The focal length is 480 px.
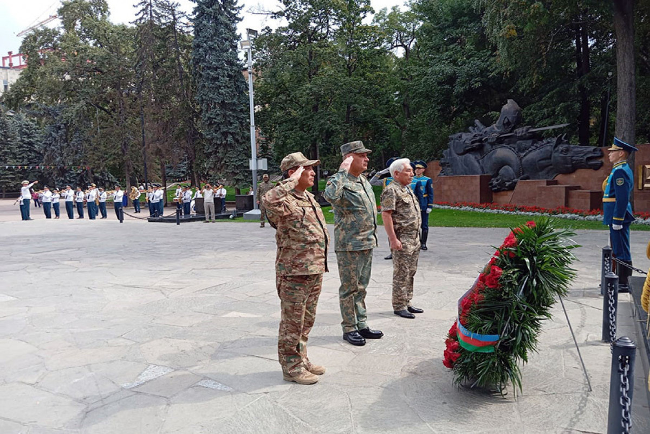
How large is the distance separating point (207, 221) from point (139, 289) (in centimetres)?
1293

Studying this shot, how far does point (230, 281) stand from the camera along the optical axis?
7.62m

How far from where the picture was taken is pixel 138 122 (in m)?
33.4

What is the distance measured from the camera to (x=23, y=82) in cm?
4397

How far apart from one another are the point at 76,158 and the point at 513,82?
2933cm

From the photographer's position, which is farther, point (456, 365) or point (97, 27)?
point (97, 27)

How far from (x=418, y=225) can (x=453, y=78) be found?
23.8m

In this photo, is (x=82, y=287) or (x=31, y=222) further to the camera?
(x=31, y=222)

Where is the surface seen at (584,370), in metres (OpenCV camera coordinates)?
(2.11, 1.25, 3.91)

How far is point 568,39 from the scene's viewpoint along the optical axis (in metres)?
22.9

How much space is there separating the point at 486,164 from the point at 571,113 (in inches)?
233

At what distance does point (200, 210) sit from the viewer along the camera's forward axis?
23.8 m

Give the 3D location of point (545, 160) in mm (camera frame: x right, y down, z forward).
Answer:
(8039, -2066, 17516)

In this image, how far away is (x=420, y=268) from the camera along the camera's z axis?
8.36 meters

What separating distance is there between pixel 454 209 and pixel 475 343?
17.6 metres

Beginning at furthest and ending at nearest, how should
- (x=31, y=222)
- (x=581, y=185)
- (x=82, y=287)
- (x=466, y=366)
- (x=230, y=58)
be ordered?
(x=230, y=58), (x=31, y=222), (x=581, y=185), (x=82, y=287), (x=466, y=366)

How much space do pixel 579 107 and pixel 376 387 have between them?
22808 mm

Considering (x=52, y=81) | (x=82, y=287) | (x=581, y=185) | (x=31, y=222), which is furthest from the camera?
(x=52, y=81)

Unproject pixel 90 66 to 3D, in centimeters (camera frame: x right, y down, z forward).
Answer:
(-1595, -1019, 3266)

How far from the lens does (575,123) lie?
23984 millimetres

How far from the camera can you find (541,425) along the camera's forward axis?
3.13 metres

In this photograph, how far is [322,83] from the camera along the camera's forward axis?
26.2 m
